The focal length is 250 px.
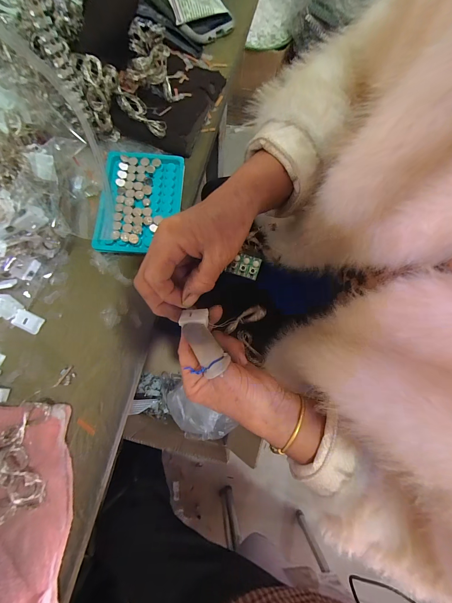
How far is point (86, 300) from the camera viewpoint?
29.4 cm

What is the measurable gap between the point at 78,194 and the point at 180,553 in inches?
22.33

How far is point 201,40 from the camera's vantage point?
399mm

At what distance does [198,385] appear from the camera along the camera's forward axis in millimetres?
243

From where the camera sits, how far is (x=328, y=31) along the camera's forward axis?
90.4 centimetres

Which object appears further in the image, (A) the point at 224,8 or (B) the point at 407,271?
(A) the point at 224,8

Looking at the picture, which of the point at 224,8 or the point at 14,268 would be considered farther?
the point at 224,8

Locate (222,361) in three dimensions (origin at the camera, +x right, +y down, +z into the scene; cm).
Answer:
(-0.3, 5.5, 22.8)

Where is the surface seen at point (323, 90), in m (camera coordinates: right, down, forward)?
(0.090, -0.196, 0.233)

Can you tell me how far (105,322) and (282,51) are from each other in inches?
50.04

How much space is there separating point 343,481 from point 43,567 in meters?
0.274

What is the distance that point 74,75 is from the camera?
10.96 inches

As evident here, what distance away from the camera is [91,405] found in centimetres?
26.6

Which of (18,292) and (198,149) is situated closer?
(18,292)

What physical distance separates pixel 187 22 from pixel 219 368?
20.76 inches

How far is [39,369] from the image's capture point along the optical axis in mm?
273

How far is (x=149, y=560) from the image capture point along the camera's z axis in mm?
422

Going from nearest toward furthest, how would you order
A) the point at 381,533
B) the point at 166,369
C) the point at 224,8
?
the point at 381,533 < the point at 224,8 < the point at 166,369

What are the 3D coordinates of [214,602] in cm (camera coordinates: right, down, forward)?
(-1.7, 43.8, 36.6)

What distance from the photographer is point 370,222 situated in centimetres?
22.4

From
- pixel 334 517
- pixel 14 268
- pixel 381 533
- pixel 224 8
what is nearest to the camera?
pixel 381 533

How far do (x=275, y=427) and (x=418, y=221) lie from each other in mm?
209

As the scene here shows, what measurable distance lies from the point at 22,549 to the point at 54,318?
0.211 metres
